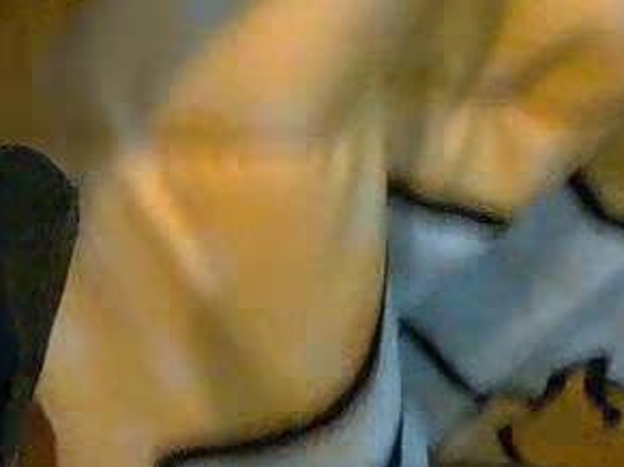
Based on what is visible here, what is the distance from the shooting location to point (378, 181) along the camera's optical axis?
0.154 meters

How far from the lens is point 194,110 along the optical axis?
0.480 ft

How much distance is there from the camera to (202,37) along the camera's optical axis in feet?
0.466

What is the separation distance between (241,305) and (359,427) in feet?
0.104

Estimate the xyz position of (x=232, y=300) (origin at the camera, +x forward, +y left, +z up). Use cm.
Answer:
(15.6, 1.4, -1.2)

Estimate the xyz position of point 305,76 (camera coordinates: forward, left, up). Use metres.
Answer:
(0.143, 0.001, 0.026)

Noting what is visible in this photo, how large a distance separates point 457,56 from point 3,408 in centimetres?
11.0

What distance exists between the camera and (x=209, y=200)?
149 millimetres

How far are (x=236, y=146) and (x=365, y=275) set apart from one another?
3.4cm

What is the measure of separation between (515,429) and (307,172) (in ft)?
0.399

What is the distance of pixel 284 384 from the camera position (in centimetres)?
16.1

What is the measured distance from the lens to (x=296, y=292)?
0.154 metres

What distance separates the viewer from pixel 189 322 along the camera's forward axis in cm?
16.2

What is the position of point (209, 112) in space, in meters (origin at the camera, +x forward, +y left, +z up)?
(0.146, 0.018, 0.021)

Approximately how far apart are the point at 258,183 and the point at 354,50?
2.8 cm

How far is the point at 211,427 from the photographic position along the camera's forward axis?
0.167 meters

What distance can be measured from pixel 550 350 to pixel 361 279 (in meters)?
0.075

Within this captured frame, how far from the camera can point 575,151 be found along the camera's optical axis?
0.177 meters
